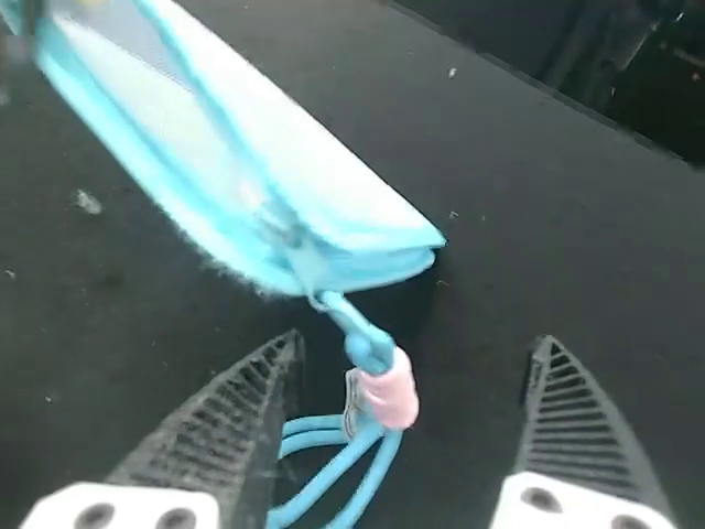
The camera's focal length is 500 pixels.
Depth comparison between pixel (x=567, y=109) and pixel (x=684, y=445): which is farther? pixel (x=567, y=109)
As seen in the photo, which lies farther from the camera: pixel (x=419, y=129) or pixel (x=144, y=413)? pixel (x=419, y=129)
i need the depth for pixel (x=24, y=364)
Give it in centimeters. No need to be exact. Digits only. 21
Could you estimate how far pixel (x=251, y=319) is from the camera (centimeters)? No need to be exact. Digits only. 24
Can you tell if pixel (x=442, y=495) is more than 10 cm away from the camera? Yes
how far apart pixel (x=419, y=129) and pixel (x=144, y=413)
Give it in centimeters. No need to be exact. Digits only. 25
